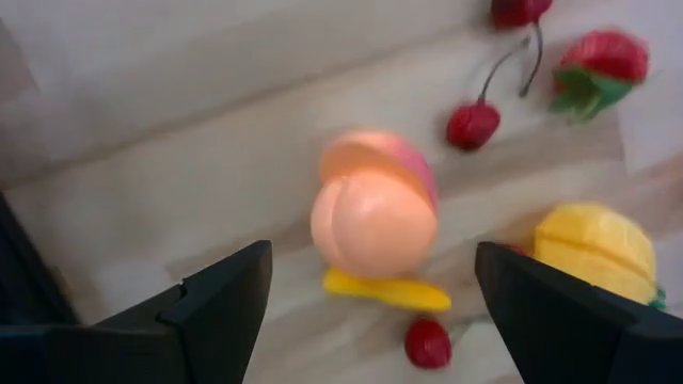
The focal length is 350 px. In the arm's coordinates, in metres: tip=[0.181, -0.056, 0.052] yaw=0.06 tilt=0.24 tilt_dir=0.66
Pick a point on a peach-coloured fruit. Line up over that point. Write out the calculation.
Peach-coloured fruit: pixel (374, 213)
Where the gripper would land: (362, 237)
Gap right in the image ≈ 0.004 m
Gap up in the image ≈ 0.009 m
Image right, in the arm's axes = (cos(yaw), sin(yaw)) = (cos(0.06), sin(0.06)) = (0.998, 0.060)
Image up, in the arm's axes = (-sin(yaw), cos(yaw)) = (-0.060, 0.998)
Move = gap right * image right + gap up * image up = 0.004 * (0.998, 0.060) + 0.009 * (-0.060, 0.998) = (0.003, 0.009) m
New position = tip + move = (0.181, -0.056) + (0.003, 0.009) = (0.184, -0.047) m
Distance to move = sqrt(0.003^2 + 0.009^2) = 0.009 m
Lined up to begin with (within 0.02 m)? 0.009 < 0.02, so yes
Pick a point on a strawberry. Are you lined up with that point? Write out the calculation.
Strawberry: pixel (600, 66)
Where the gripper would land: (362, 237)
Gap right in the image ≈ 0.104 m
Gap up in the image ≈ 0.064 m
Image right, in the arm's axes = (cos(yaw), sin(yaw)) = (cos(0.06), sin(0.06)) = (0.998, 0.060)
Image up, in the arm's axes = (-sin(yaw), cos(yaw)) = (-0.060, 0.998)
Move = gap right * image right + gap up * image up = 0.104 * (0.998, 0.060) + 0.064 * (-0.060, 0.998) = (0.100, 0.070) m
New position = tip + move = (0.181, -0.056) + (0.100, 0.070) = (0.281, 0.014) m
Distance to move = sqrt(0.100^2 + 0.070^2) = 0.122 m
Lined up (within 0.02 m)? 0.122 >= 0.02, so no
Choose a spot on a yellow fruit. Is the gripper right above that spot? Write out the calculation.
Yellow fruit: pixel (596, 246)
Where the gripper would land: (362, 237)
Gap right in the image ≈ 0.100 m
Gap up in the image ≈ -0.010 m
Image right, in the arm's axes = (cos(yaw), sin(yaw)) = (cos(0.06), sin(0.06)) = (0.998, 0.060)
Image up, in the arm's axes = (-sin(yaw), cos(yaw)) = (-0.060, 0.998)
Move = gap right * image right + gap up * image up = 0.100 * (0.998, 0.060) + (-0.010) * (-0.060, 0.998) = (0.100, -0.004) m
New position = tip + move = (0.181, -0.056) + (0.100, -0.004) = (0.281, -0.060) m
Distance to move = sqrt(0.100^2 + (-0.004)^2) = 0.100 m
Lined up (within 0.02 m)? 0.100 >= 0.02, so no
